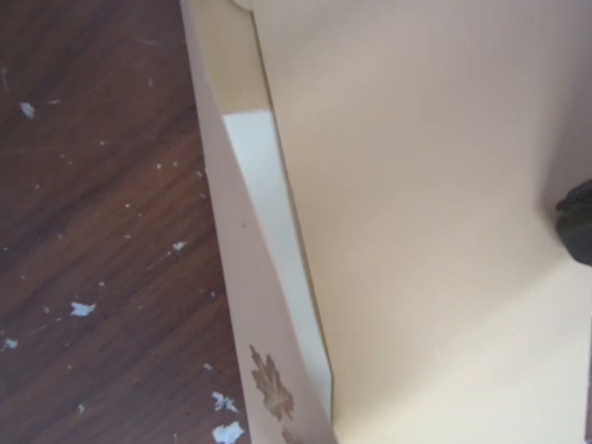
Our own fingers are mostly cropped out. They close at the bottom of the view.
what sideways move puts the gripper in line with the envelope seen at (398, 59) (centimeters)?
right by 1.8 cm

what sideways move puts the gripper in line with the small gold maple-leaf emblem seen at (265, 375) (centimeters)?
left by 1.8 cm

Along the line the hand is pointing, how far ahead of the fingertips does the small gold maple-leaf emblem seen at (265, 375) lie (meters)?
~0.012 m

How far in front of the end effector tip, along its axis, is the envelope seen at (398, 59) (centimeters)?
~4.1 cm

